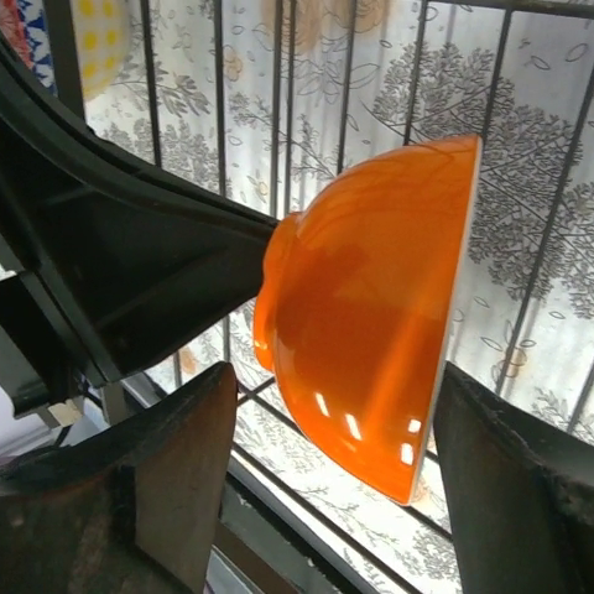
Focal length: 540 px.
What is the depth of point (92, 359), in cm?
16.2
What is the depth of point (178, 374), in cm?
45.8
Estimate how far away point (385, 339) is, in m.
0.12
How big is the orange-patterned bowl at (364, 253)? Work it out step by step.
Actual size ≈ 8.1 cm
Edge pixels: (327, 453), (383, 155)
Size in pixels = √((383 − 327)² + (453 − 155)²) = 303 px
